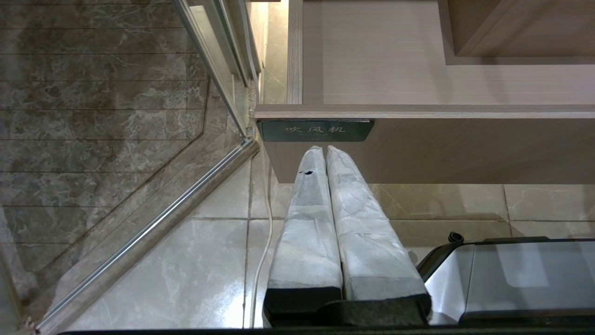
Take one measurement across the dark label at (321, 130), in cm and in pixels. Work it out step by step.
Physical size: about 9.2 cm
Opposite edges: (260, 131), (371, 130)
Apparent size = sqrt((371 - 260)^2 + (131 - 130)^2) = 111 px
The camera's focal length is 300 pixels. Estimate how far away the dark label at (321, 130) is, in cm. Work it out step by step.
Distance from the camera = focal length * physical size / apparent size = 300 * 9.2 / 111 = 24.9 cm
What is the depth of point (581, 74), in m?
0.45
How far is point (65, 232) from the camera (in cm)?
60.9
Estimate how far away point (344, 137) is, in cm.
26.2
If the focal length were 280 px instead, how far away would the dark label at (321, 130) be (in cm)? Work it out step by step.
Distance from the camera = focal length * physical size / apparent size = 280 * 9.2 / 111 = 23.2 cm
